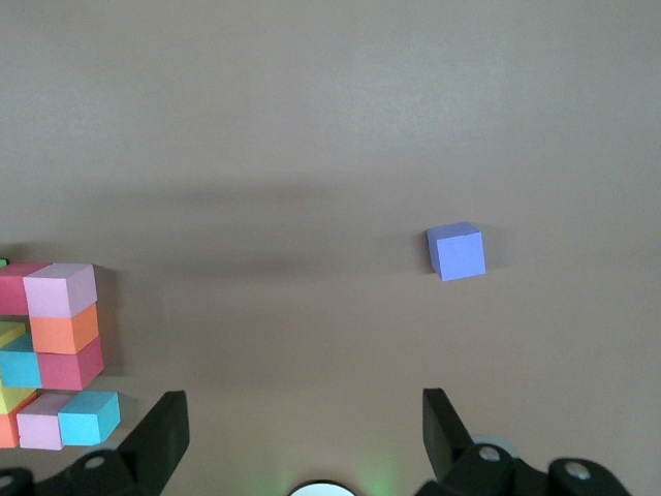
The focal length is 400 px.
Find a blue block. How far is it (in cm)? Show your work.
Position in the image: (455, 243)
Opposite edges: (451, 224), (461, 277)
Span in pixels = sqrt((461 - 451)^2 + (277 - 224)^2) = 54 px
Physical span: about 7.7 cm
Distance from the camera = focal length * physical span / span in pixels = 400 * 7.7 / 54 = 57.0 cm
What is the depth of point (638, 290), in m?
0.595
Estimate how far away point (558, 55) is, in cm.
51.5
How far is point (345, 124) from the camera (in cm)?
54.4
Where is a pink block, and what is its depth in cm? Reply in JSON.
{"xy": [63, 371], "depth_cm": 58.7}
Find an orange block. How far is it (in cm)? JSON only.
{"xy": [56, 335], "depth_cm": 56.8}
